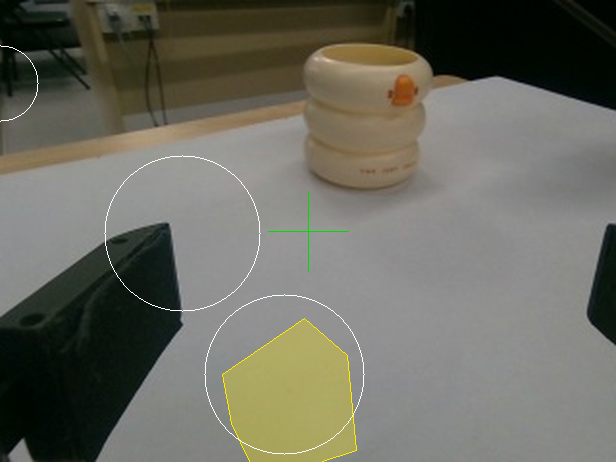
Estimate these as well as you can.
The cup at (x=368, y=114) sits 12.3in from the camera.
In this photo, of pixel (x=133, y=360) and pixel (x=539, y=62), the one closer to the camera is pixel (x=133, y=360).
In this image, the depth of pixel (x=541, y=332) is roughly 8.7in.
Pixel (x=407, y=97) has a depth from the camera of 11.8in.
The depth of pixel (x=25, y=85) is 117.1in.
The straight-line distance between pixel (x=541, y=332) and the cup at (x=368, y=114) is 7.5in.
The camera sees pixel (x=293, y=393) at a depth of 7.6in.
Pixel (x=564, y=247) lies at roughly 11.1in from the camera.
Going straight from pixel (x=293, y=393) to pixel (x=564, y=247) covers 8.6in.
